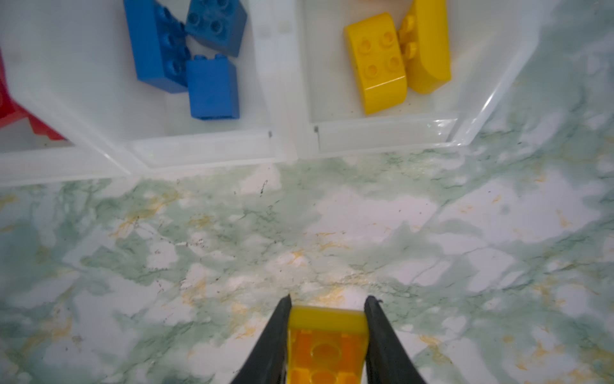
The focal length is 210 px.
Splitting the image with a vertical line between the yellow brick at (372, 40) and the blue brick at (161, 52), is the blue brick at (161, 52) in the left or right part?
left

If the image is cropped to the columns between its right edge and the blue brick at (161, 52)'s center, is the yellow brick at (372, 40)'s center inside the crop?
yes

